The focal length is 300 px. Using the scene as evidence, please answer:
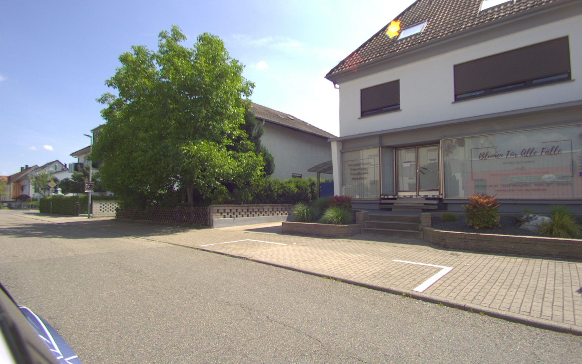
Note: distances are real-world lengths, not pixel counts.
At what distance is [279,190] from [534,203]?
11.2m

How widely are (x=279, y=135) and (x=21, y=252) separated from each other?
16.4m

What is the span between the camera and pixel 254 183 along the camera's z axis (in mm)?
18197

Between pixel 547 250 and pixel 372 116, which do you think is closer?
pixel 547 250

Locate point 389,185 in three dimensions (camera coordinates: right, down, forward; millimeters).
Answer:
(4555, 189, 13330)

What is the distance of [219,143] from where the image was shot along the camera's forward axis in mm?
17618

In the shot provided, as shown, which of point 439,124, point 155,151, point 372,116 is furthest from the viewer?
point 372,116

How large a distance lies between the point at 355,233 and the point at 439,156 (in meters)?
5.49

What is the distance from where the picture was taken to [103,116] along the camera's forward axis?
1910 centimetres

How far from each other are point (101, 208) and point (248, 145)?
1558cm

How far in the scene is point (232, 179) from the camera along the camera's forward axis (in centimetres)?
1547

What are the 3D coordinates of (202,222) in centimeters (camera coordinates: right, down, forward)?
(-385, 185, 1390)

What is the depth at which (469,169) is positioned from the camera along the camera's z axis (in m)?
11.0

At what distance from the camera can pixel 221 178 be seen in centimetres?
1579

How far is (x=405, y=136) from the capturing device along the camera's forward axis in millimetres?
12654

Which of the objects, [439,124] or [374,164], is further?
[374,164]

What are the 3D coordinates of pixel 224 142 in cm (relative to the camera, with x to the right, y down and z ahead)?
(-315, -191, 1547)

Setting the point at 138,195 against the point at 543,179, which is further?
the point at 138,195

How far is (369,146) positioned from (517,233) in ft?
23.8

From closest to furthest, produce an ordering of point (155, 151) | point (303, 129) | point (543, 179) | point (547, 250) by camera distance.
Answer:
point (547, 250), point (543, 179), point (155, 151), point (303, 129)

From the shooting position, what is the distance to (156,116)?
46.9 feet

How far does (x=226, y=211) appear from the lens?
46.3 ft

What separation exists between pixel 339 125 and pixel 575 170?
9039 mm
